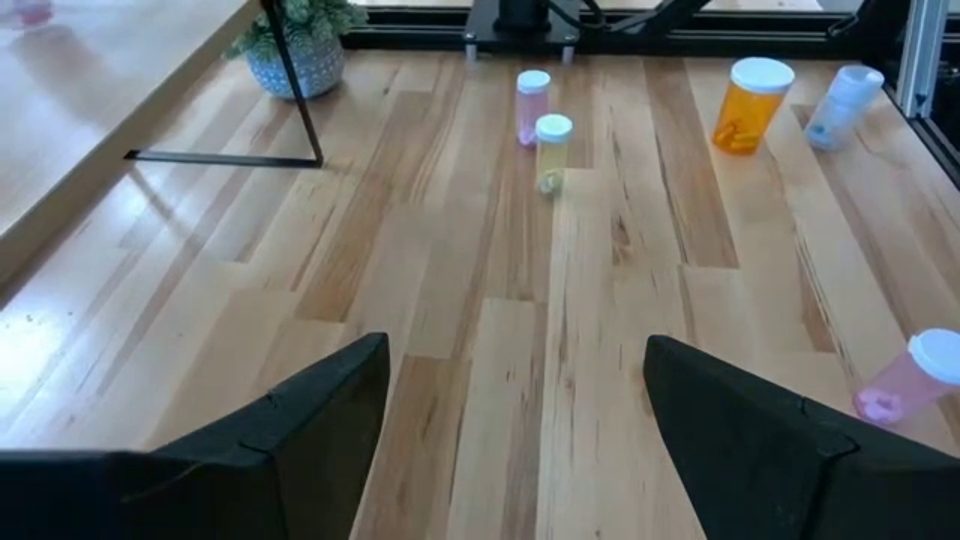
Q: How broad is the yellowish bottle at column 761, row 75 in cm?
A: It's about 4.1 cm across.
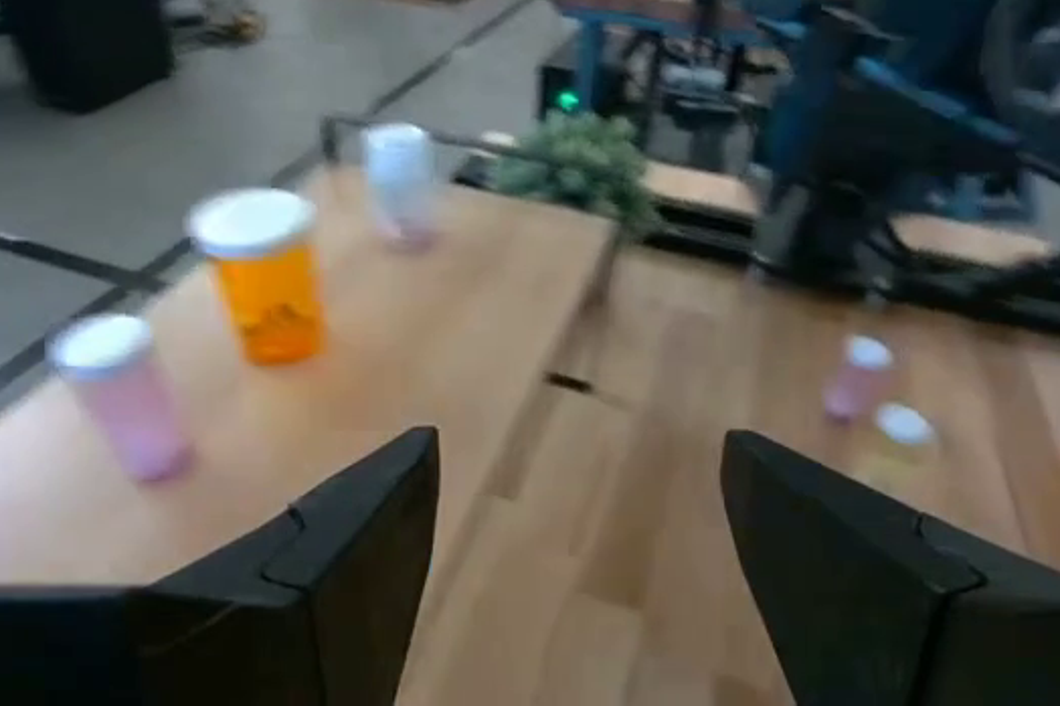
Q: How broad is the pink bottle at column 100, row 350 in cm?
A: It's about 2.8 cm across.
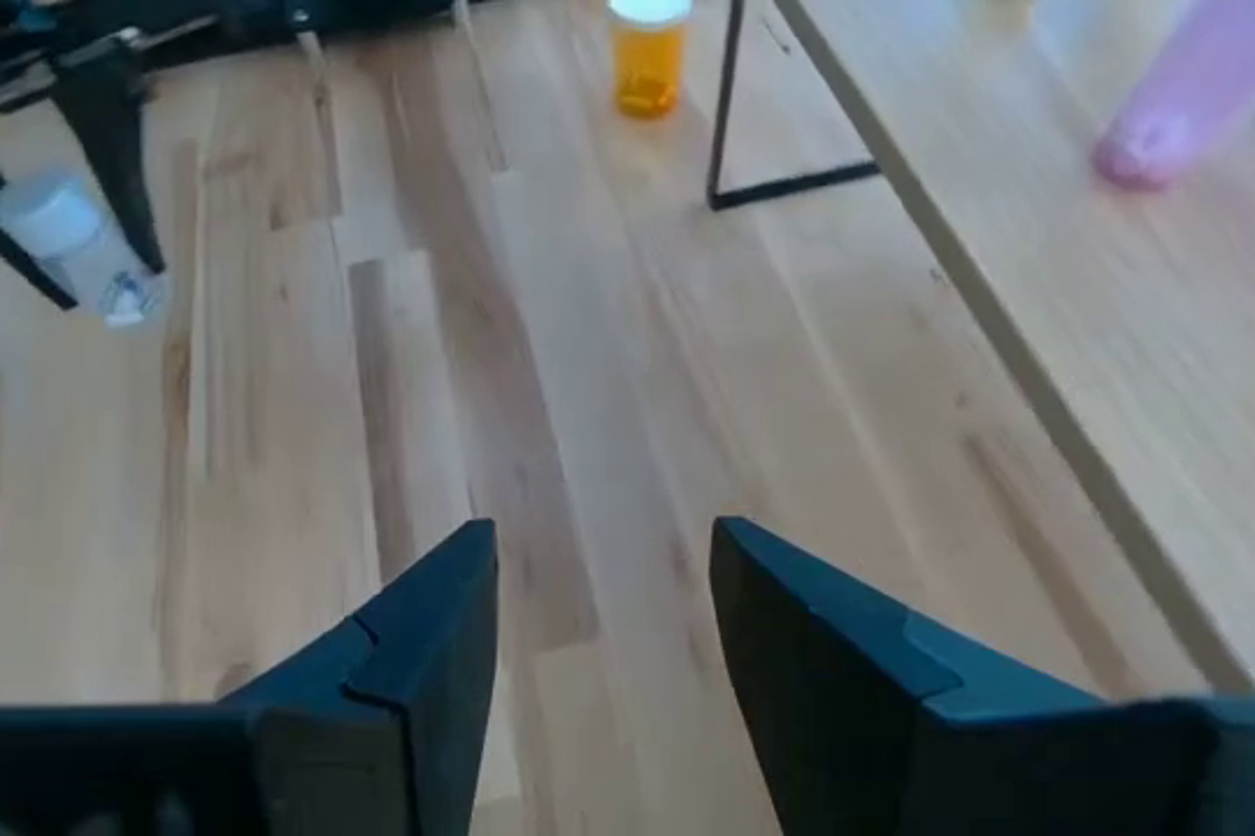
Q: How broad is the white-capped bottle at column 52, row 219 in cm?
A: It's about 3.0 cm across.
